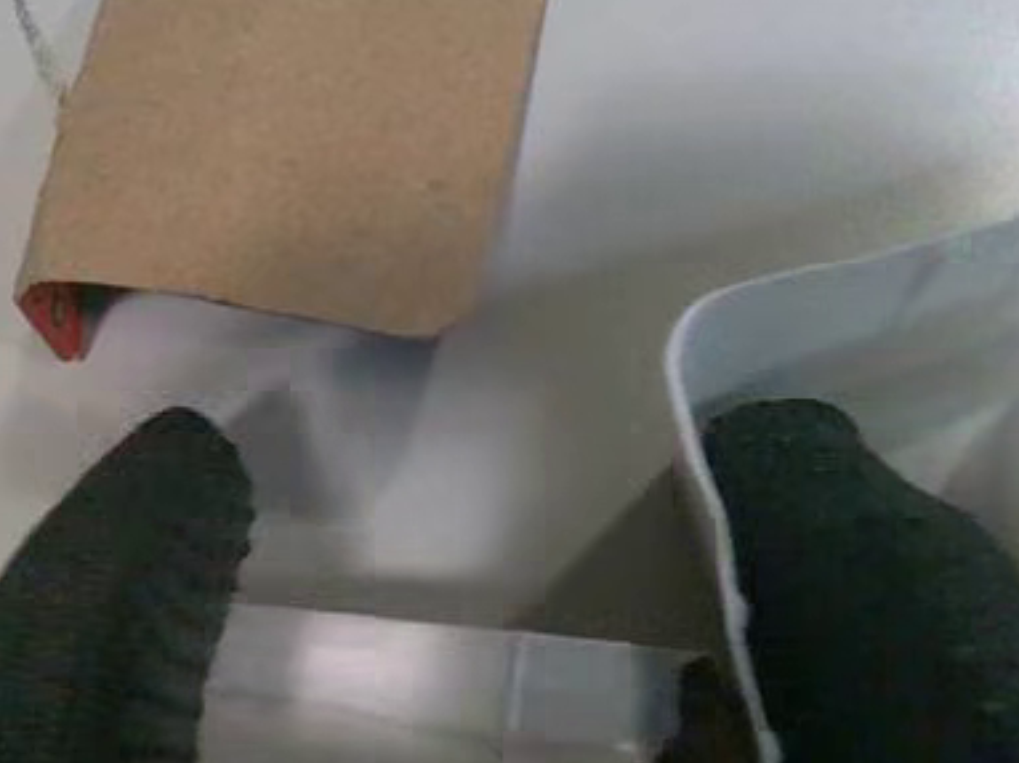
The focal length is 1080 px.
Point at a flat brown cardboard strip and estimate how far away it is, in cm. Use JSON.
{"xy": [309, 73], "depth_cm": 12.1}
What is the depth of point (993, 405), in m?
0.10
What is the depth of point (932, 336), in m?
0.11
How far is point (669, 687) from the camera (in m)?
0.09
